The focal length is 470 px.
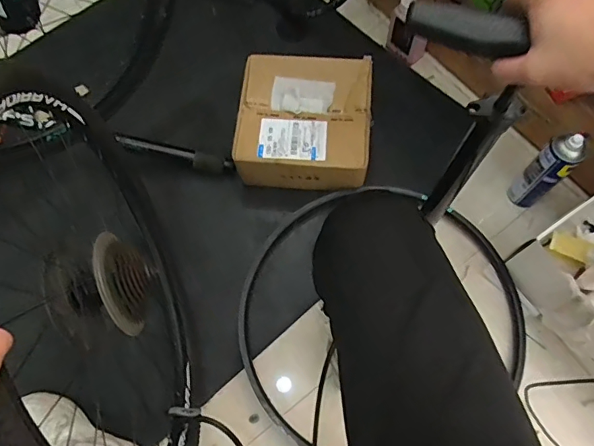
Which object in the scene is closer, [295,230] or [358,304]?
[358,304]

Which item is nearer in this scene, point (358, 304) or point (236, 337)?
point (358, 304)

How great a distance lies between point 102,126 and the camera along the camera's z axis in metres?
0.84

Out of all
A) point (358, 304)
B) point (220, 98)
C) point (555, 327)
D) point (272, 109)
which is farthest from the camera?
point (220, 98)

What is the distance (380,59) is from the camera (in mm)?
1200

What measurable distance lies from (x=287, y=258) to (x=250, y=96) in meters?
0.36

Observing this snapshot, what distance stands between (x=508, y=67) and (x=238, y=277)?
0.76m

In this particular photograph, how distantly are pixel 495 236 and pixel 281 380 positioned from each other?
1.782 ft

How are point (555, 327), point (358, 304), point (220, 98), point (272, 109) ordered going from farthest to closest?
point (220, 98), point (272, 109), point (555, 327), point (358, 304)

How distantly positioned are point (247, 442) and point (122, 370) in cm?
33.3

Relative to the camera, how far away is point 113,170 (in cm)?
88.0

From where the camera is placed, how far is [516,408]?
0.45 meters

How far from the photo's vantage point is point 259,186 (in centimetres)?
106.5

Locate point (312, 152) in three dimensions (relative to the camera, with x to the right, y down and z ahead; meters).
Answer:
(0.031, -0.145, 0.971)

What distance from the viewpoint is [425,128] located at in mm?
1229

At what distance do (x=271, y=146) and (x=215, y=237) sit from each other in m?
0.24

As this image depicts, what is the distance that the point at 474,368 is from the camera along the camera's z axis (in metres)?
0.45

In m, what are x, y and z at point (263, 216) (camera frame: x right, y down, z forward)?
(-0.075, -0.014, 1.060)

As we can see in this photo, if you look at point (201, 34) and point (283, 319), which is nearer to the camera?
point (283, 319)

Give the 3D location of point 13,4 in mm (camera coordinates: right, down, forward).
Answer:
(-405, -312, 676)

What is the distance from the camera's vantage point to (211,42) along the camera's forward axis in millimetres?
1307

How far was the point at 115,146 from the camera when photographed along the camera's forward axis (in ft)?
2.91

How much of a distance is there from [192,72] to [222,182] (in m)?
0.41
